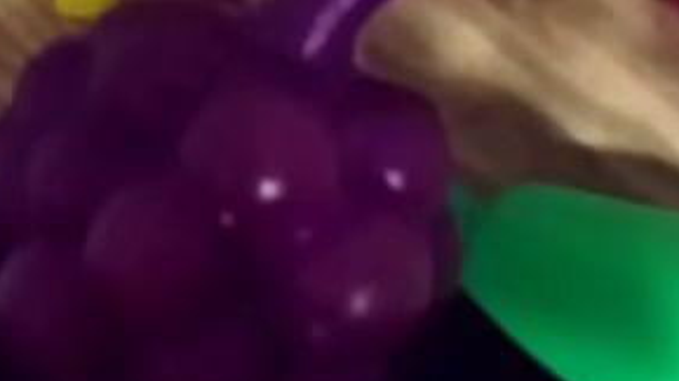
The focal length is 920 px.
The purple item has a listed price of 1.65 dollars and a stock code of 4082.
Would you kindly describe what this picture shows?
A blurry close-up shows a glossy purple bunch of toy grapes beside a smooth green object, with a tan, streaky surface behind them.
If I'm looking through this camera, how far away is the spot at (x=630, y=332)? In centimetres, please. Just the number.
14.5
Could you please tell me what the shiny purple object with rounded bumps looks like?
A toy bunch of grapes
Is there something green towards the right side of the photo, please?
Yes, there is.
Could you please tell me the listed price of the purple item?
1.65 dollars
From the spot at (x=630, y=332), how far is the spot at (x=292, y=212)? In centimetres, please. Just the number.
7.6
